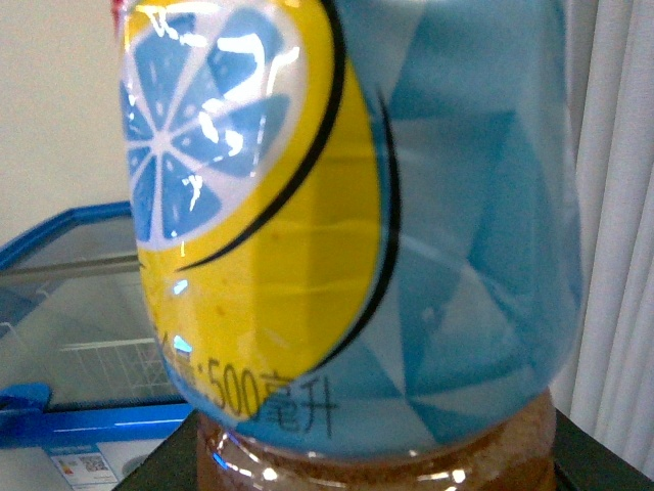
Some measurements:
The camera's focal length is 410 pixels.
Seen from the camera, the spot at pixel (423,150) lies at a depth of 7 centimetres.
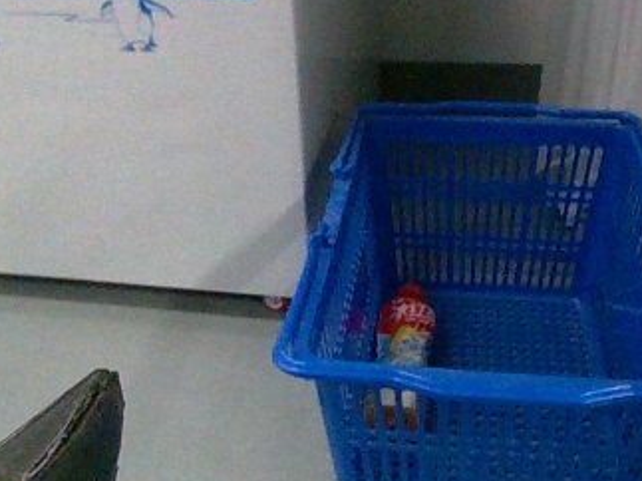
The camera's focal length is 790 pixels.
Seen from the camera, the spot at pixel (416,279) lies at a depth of 98 centimetres.
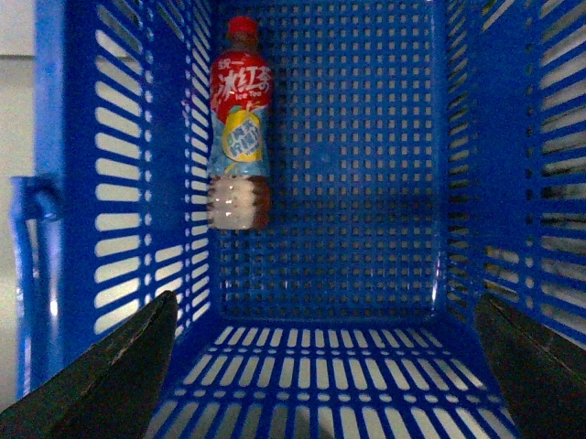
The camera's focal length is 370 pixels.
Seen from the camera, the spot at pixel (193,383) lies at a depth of 29 centimetres.
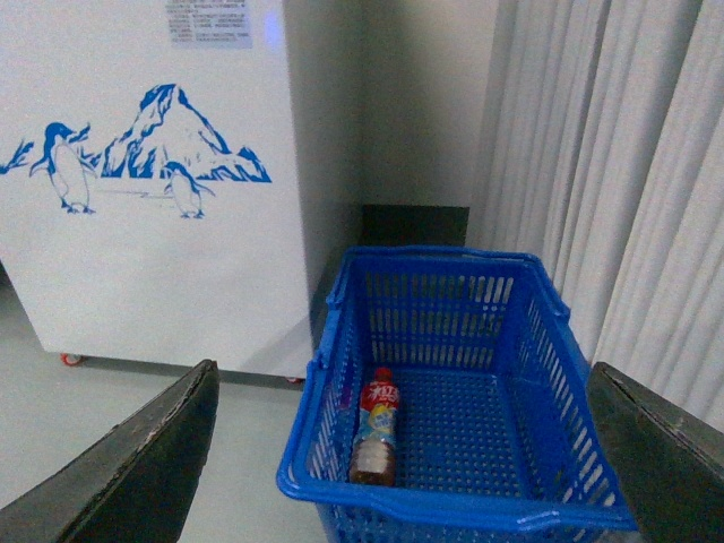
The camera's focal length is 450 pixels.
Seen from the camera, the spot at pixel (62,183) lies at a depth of 59 centimetres.
